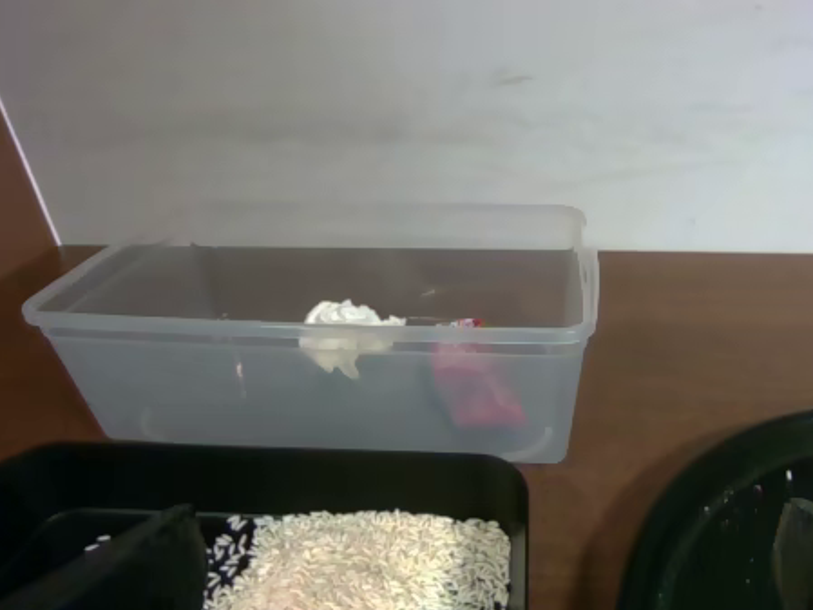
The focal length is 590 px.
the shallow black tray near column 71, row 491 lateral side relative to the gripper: Left.
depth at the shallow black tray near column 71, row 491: 12.4 inches.
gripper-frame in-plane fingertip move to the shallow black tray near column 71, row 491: Left by 9.0 inches and down by 5.8 inches.
